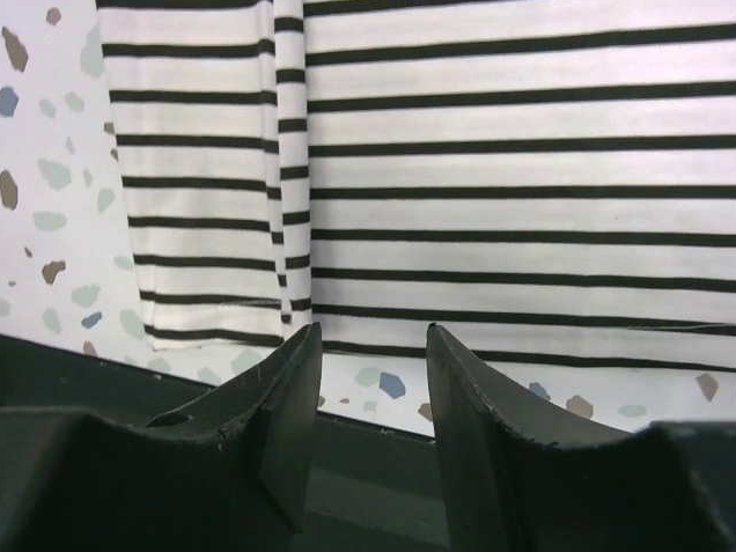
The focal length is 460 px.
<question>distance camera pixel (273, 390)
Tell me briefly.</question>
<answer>Looks like 9.1 cm.</answer>
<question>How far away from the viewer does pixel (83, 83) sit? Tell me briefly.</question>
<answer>About 21.9 cm.</answer>
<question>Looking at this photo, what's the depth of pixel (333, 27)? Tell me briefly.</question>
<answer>Estimated at 18.6 cm.</answer>
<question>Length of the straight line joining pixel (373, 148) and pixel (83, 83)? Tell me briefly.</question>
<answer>~14.4 cm</answer>
